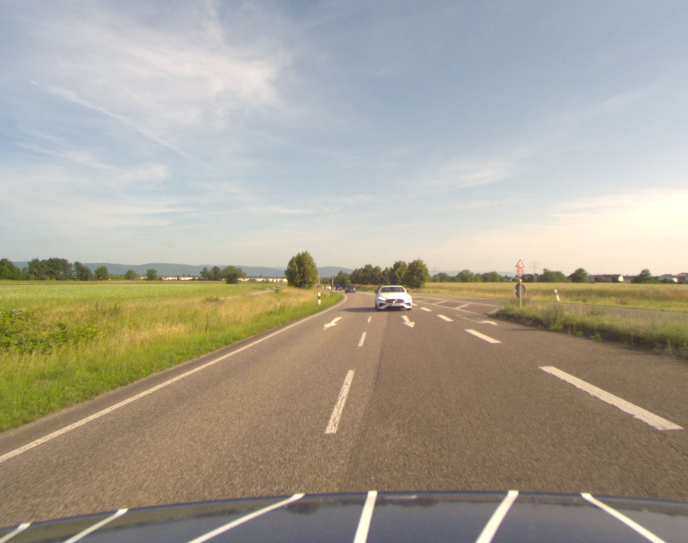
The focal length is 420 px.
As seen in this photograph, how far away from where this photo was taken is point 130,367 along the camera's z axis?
8379 mm

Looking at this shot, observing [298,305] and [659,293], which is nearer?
[298,305]

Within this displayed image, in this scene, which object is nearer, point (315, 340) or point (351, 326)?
point (315, 340)

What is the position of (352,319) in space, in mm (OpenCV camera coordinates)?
(509, 2195, 19022)

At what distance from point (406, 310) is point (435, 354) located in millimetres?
14929

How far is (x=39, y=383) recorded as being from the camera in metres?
8.10

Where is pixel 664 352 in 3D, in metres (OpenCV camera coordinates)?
(6.44, 1.62, 7.82)

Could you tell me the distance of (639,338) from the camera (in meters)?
8.70

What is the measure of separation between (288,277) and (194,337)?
196ft

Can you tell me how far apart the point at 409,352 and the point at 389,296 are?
47.0ft

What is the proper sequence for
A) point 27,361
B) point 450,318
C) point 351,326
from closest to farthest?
point 27,361
point 351,326
point 450,318

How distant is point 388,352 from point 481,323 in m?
7.32

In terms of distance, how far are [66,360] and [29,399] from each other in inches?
158

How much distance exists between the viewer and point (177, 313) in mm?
20137

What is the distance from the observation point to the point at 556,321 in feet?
39.3

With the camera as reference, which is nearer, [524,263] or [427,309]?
[427,309]

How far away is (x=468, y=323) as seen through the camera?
1577 cm

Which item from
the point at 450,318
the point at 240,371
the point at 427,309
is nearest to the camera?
the point at 240,371

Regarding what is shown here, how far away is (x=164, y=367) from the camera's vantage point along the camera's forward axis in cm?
860

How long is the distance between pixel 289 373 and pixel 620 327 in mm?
8409

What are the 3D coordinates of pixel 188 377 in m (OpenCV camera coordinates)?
(-2.92, 2.03, 8.10)

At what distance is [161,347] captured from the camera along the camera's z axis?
12.0m

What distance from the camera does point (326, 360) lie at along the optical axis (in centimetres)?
915
